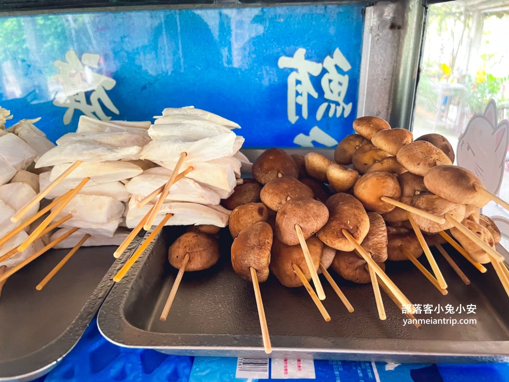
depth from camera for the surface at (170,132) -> approximately 419 millimeters
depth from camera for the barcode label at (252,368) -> approximately 317 millimeters
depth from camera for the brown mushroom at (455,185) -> approximately 319 millimeters
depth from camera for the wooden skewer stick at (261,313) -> approximately 294 millimeters
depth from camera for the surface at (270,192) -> approximately 396 millimeters
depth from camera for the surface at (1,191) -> approximately 410 millimeters
